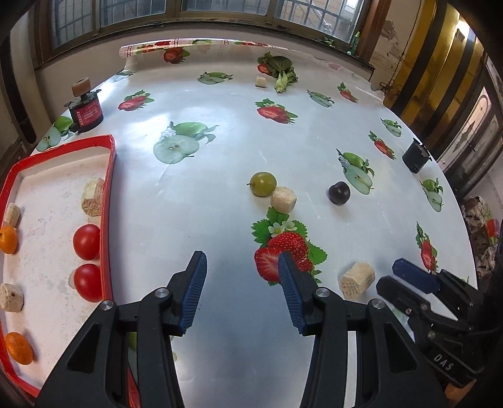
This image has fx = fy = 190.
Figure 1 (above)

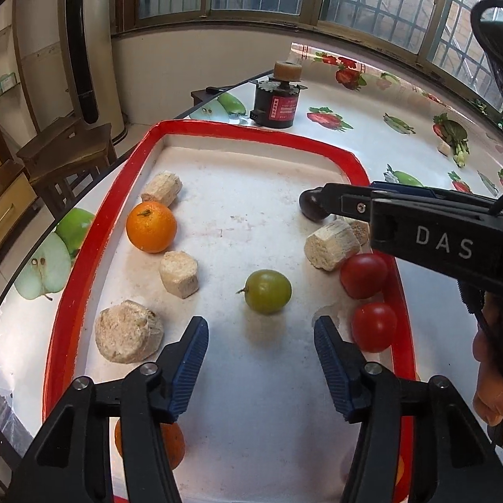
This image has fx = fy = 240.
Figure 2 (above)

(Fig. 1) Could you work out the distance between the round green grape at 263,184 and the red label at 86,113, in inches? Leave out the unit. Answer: 12
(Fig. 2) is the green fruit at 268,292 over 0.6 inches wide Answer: yes
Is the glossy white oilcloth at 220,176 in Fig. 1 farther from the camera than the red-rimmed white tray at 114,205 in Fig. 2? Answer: yes
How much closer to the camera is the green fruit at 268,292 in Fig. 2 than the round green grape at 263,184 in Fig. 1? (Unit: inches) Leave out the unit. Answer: 2
